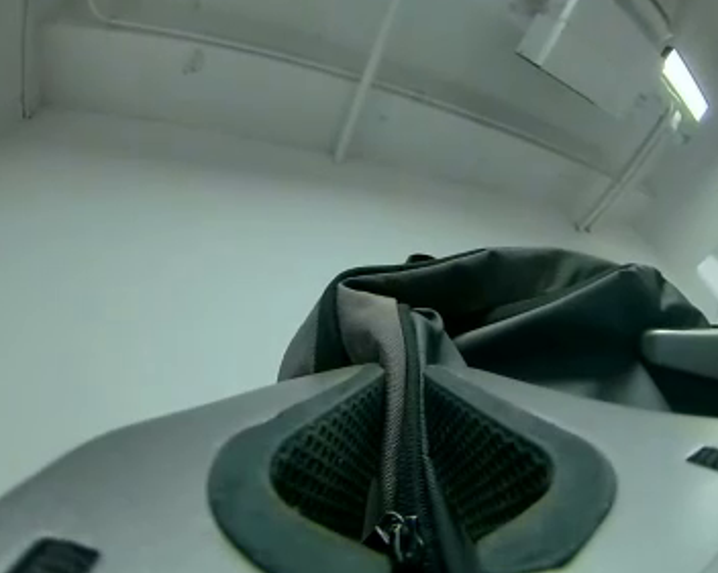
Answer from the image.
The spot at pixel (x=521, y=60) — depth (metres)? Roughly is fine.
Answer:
1.3
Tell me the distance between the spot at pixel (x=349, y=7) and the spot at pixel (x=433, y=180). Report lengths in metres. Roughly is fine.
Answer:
1.1
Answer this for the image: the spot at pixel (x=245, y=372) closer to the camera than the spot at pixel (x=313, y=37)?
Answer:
yes
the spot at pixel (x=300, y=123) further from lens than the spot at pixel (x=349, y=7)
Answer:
yes
